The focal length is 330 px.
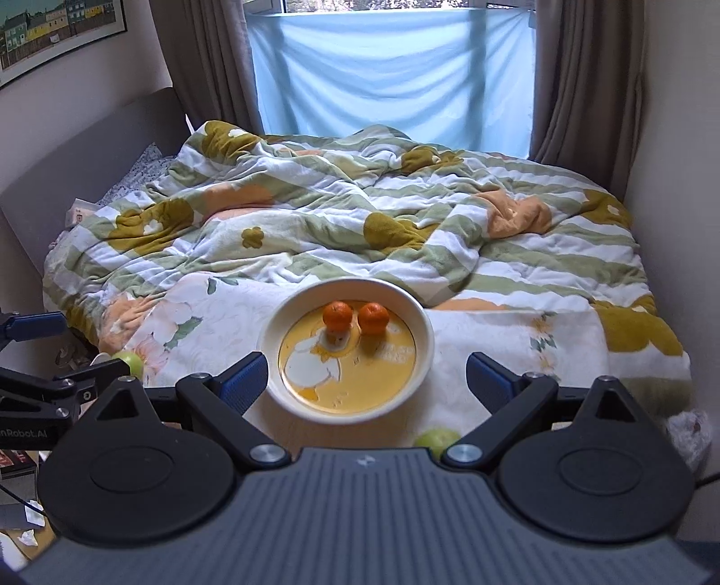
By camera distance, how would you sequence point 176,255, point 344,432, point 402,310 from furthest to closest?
1. point 176,255
2. point 402,310
3. point 344,432

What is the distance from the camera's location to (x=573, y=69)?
0.860 metres

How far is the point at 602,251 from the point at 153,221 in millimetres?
1350

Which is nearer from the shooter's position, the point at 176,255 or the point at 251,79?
the point at 176,255

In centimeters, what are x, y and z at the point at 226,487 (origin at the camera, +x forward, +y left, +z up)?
(4.5, 2.3, -3.5)

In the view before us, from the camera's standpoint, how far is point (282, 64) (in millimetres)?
1353

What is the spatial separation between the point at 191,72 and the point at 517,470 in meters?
1.804

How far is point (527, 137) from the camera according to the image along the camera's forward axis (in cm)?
129.3

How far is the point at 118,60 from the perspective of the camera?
1.004 m

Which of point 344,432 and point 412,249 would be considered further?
point 412,249

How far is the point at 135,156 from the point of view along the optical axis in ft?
3.933

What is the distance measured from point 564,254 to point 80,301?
1404 millimetres

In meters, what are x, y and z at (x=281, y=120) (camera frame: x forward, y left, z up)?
(1.560, 0.426, 0.804)

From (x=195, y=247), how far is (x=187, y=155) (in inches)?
17.78

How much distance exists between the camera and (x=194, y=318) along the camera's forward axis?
1.465 feet

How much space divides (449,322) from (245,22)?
4.913 ft

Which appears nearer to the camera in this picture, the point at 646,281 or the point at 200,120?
the point at 646,281

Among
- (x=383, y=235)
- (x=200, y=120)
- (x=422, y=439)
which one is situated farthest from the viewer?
(x=200, y=120)

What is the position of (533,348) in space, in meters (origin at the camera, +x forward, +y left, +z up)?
(0.366, -0.206, -0.087)

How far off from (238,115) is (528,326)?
5.119ft

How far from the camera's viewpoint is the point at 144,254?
88.8 cm

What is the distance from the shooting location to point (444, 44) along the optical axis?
1125 millimetres

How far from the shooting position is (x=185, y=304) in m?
0.470
